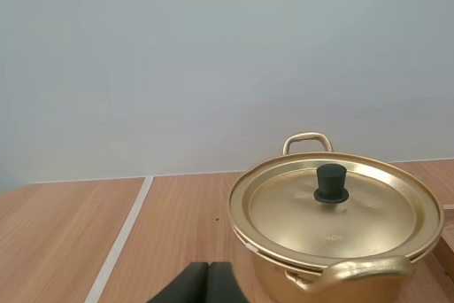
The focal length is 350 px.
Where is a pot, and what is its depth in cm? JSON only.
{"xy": [335, 227], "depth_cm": 25.0}
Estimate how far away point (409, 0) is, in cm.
38.8
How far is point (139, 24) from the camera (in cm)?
39.9
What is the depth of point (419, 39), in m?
0.409
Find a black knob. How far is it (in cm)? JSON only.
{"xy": [332, 191], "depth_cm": 27.1}
